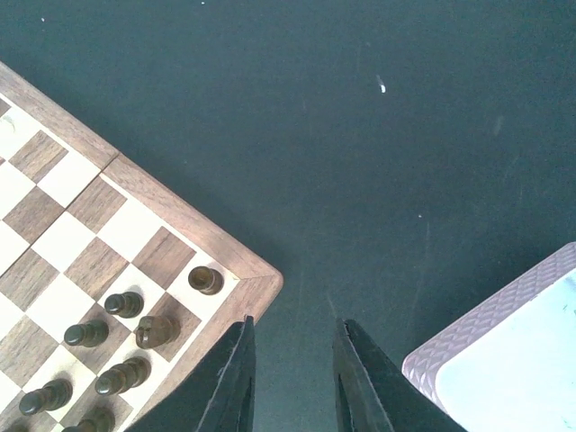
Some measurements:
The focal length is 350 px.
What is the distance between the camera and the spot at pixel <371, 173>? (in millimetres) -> 271 millimetres
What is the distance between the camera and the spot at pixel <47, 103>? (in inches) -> 10.0 inches
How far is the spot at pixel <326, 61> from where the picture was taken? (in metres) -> 0.299 metres
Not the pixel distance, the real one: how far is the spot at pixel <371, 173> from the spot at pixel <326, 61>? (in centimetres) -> 10.7 centimetres
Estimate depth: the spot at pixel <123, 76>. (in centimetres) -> 29.0 centimetres
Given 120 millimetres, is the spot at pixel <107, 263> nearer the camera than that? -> No
